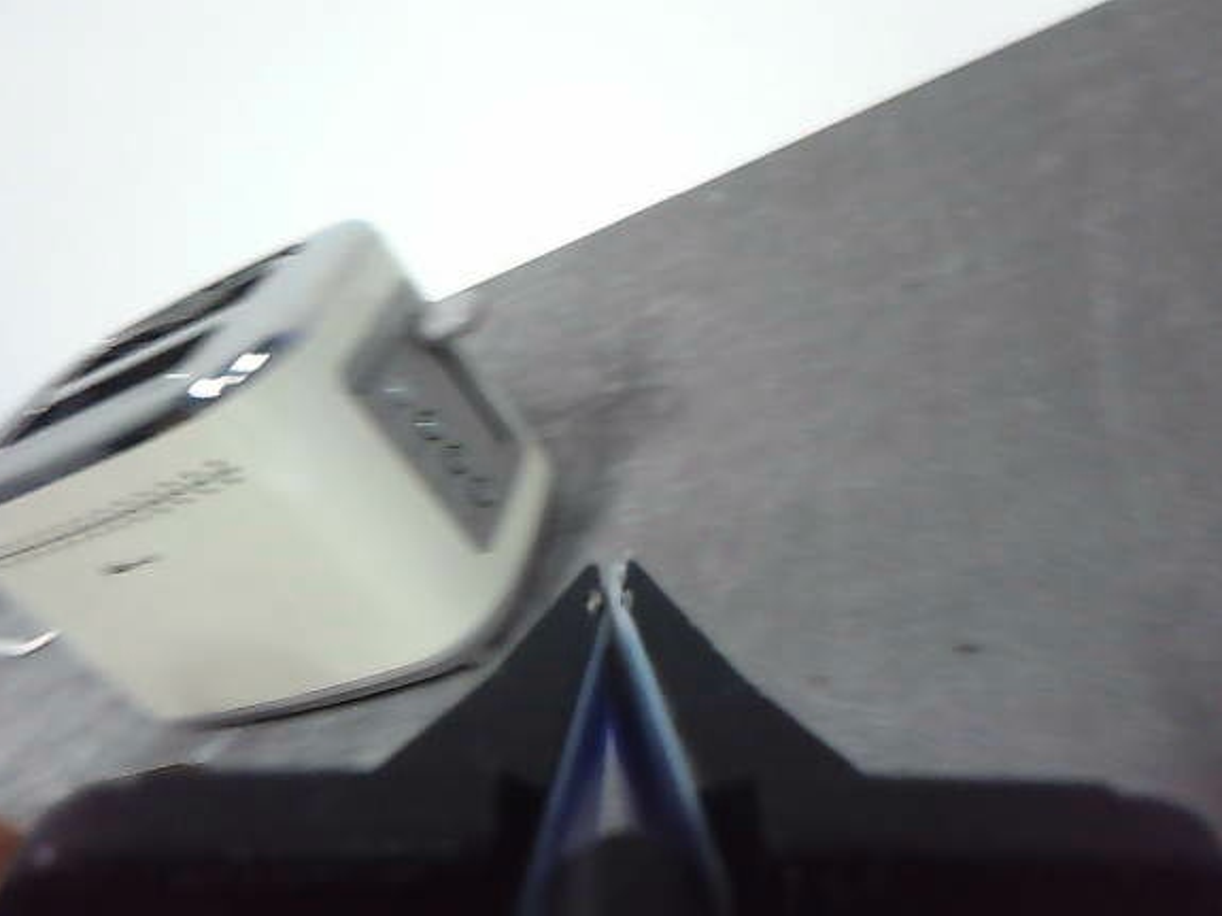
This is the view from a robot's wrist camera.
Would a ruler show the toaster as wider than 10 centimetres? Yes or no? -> Yes
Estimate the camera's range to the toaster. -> 38.5 centimetres
